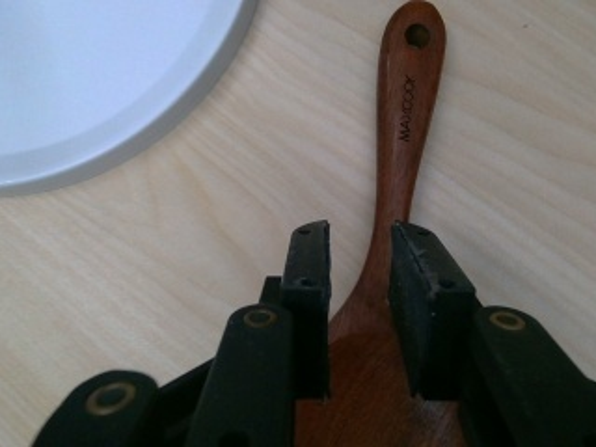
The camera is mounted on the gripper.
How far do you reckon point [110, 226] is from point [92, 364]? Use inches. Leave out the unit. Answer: 2.1
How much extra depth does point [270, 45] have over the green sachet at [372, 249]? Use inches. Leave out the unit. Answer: green sachet not found
